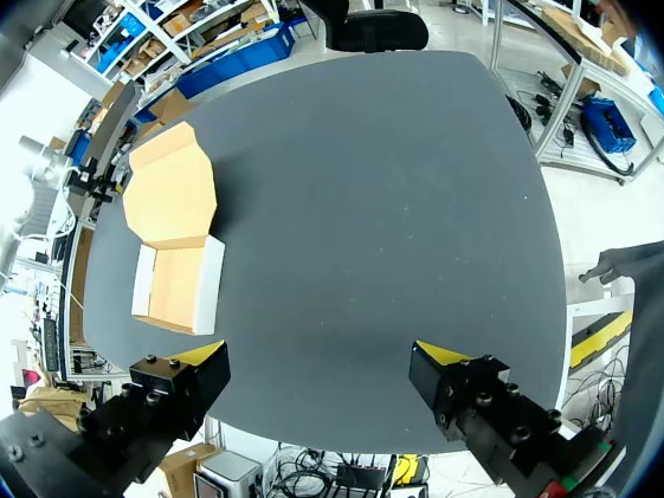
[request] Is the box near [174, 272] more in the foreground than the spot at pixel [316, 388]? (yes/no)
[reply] no
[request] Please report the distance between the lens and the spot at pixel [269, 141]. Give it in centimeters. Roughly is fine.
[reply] 40 cm, roughly.
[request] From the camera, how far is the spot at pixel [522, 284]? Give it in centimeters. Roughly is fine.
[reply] I'd estimate 23 cm.
